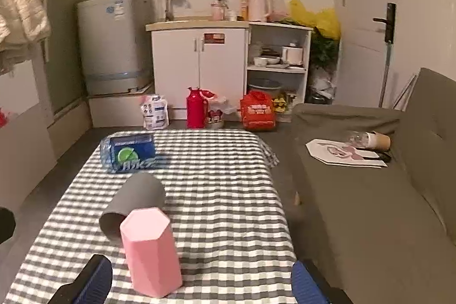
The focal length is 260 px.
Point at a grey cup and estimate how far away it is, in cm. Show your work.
Pixel: (142, 190)
Endpoints: (101, 229), (160, 182)
Size in pixels = √((160 - 101)² + (229 - 182)²) = 75 px
Real size ≈ 11.2 cm
Distance = focal length · real size / size in pixels = 260 · 11.2 / 75 = 38.8 cm
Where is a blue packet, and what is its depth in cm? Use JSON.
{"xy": [122, 153], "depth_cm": 49.6}
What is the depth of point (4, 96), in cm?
104.3
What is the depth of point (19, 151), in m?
1.222
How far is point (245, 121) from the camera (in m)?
1.855
